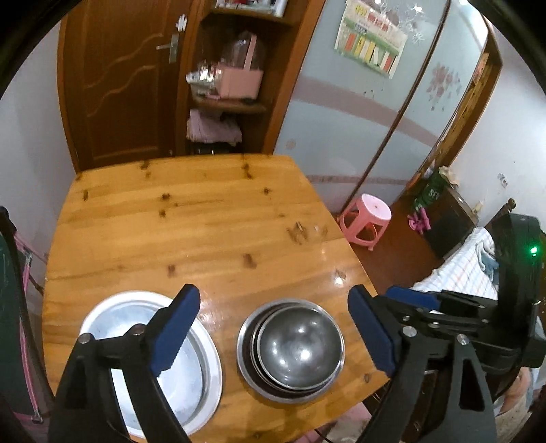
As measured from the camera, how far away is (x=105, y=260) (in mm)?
291

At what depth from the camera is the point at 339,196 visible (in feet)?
4.751

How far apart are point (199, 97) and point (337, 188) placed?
40.35 inches

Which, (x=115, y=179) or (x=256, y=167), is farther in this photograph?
(x=256, y=167)

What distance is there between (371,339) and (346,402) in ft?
0.963

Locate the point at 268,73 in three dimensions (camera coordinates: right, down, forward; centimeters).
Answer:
(-1.2, -66.6, 70.3)

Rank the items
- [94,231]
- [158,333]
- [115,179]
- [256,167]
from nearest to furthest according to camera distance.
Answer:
[158,333] < [94,231] < [115,179] < [256,167]

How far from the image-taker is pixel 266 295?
0.342 metres

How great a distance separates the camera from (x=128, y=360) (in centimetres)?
5.4

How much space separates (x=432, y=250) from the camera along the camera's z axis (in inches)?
68.36

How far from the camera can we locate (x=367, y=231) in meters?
1.546

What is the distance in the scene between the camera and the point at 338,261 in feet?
1.392

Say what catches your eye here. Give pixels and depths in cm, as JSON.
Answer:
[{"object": "white plates", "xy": [191, 371], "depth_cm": 21.9}, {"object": "wooden table", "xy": [205, 239], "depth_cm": 38.0}]

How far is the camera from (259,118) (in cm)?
85.4

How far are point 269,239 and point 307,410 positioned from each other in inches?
12.70

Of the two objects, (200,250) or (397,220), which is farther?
(397,220)

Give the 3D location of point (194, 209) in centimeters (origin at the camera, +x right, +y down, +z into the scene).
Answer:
(-16.0, -4.7, 41.8)

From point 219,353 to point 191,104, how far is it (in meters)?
1.384
